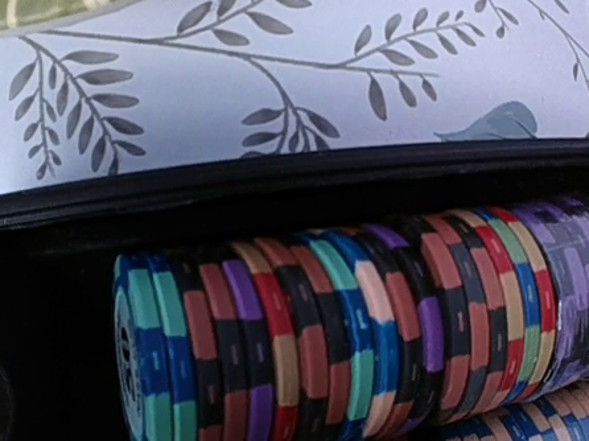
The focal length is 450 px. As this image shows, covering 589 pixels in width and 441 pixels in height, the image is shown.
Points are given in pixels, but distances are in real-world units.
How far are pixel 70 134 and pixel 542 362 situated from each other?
0.106 meters

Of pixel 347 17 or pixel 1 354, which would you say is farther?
pixel 347 17

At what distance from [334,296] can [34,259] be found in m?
0.053

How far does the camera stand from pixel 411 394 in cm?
6.3

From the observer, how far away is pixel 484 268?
6.6 cm

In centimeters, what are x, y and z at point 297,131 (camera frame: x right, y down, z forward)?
(0.1, -2.0, 10.1)

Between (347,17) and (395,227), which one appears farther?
(347,17)

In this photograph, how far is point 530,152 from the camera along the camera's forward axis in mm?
74

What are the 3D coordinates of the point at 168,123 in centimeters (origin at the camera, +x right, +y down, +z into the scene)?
(-2.8, -2.2, 9.7)

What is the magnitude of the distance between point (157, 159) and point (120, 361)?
44 mm

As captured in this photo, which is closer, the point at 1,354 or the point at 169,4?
the point at 1,354

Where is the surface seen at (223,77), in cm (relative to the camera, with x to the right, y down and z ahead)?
(-1.6, -3.3, 9.8)

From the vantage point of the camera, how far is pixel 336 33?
101 millimetres

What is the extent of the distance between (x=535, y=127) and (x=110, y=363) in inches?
4.74

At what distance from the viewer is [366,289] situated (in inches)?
2.55

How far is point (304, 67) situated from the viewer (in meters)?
0.101

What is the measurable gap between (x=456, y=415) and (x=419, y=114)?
70 mm

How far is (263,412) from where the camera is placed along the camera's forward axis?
0.196 ft

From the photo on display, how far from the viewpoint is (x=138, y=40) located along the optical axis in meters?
0.095

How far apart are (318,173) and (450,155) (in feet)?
0.074

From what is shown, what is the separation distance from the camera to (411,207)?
0.260 ft
